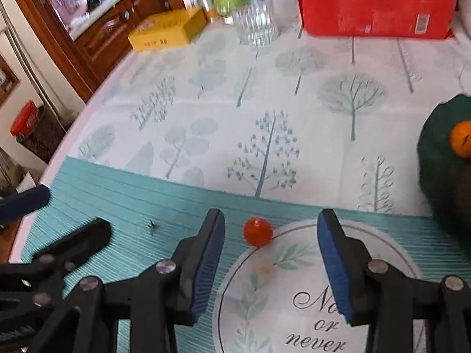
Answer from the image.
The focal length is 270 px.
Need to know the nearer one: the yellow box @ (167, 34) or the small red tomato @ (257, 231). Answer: small red tomato
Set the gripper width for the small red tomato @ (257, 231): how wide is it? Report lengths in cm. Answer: 3.0
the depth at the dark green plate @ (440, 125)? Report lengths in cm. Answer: 27.0
